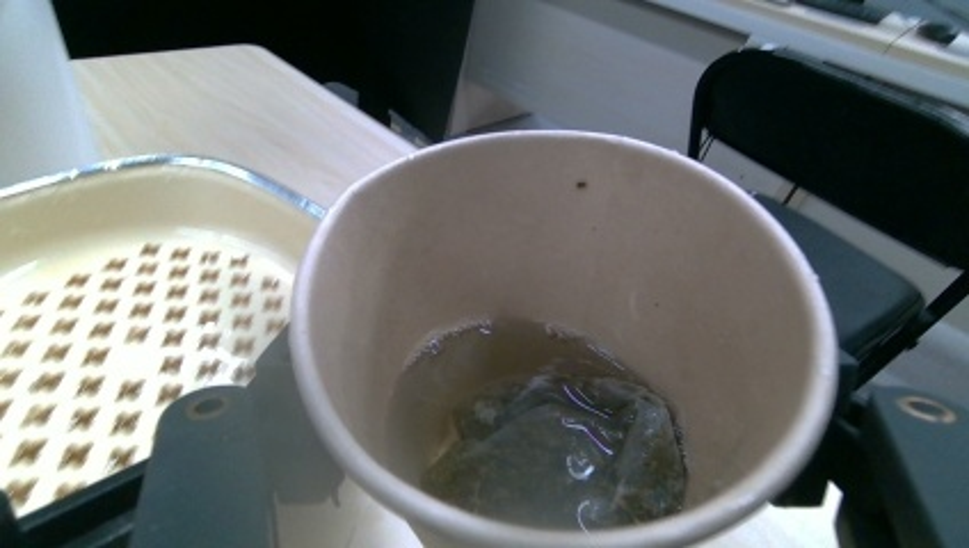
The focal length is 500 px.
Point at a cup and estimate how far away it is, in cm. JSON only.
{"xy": [567, 229], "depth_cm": 12.3}
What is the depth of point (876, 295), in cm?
86.6
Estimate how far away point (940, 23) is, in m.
1.073
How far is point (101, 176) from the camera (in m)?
0.180
